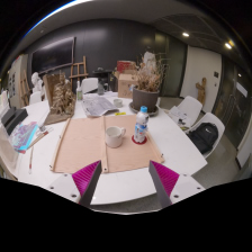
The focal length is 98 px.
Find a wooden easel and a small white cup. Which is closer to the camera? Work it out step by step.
Wooden easel: pixel (79, 70), depth ~ 206.7 cm
Small white cup: pixel (115, 136), depth ~ 46.6 cm
Depths: 46.6 < 206.7
Closer: small white cup
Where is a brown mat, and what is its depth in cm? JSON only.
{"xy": [85, 144], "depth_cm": 50.7}
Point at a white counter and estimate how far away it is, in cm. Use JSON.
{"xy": [180, 146], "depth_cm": 54.2}
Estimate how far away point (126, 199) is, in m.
0.297
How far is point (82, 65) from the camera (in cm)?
202.7
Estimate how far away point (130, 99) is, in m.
1.086
